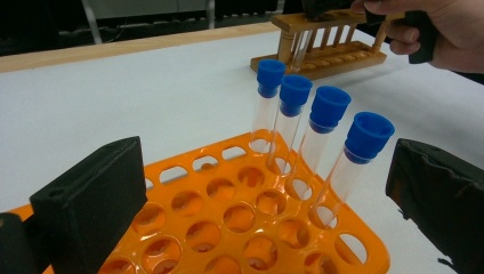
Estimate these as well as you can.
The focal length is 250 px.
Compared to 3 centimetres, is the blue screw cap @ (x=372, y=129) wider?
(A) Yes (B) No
B

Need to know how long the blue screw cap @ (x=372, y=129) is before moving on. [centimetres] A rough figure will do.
2 centimetres

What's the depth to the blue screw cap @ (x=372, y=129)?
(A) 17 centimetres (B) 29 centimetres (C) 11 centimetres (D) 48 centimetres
C

